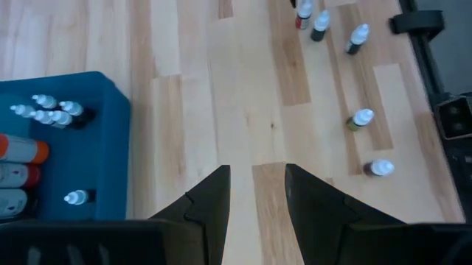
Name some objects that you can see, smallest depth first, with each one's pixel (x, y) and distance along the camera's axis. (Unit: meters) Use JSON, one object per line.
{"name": "white bottle red cap", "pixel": [381, 167], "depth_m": 0.254}
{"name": "white bottle red cap", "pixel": [362, 117], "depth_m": 0.268}
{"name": "white bottle red cap", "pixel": [78, 197], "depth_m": 0.289}
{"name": "white bottle red cap", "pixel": [360, 35], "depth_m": 0.290}
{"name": "small dropper bottle", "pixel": [359, 36], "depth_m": 0.291}
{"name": "white bottle red cap", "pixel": [321, 23], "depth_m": 0.301}
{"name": "white bottle orange cap", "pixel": [12, 149], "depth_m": 0.301}
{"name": "small dropper bottle", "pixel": [321, 23], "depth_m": 0.302}
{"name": "white bottle red cap", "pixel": [60, 117], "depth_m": 0.316}
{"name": "small dropper bottle", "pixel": [62, 118], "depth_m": 0.318}
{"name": "white bottle red cap", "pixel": [40, 116], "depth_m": 0.319}
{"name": "white bottle red cap", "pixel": [73, 108], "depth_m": 0.320}
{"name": "white bottle red cap", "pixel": [23, 110], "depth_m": 0.325}
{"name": "white bottle red cap", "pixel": [46, 101], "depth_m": 0.326}
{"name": "blue plastic bin", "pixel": [96, 156], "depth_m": 0.344}
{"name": "small dropper bottle", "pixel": [85, 115], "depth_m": 0.350}

